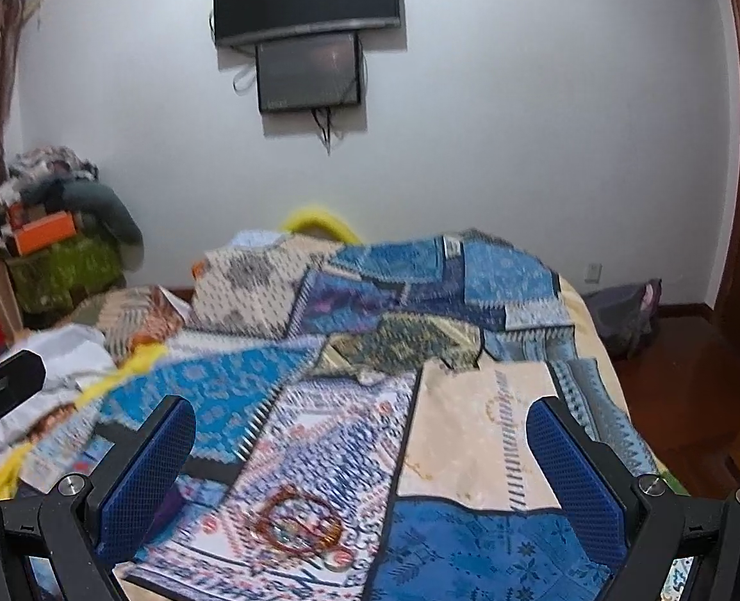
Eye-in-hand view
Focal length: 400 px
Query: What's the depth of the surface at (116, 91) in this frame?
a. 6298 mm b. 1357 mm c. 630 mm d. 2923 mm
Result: b
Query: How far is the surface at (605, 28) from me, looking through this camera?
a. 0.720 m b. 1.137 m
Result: b
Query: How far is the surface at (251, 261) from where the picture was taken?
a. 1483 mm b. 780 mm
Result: b
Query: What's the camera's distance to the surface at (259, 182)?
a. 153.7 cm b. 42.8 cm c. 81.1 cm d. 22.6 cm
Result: a
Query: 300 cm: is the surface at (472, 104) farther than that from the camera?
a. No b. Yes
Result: a
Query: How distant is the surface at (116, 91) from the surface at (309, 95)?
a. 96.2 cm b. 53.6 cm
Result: a
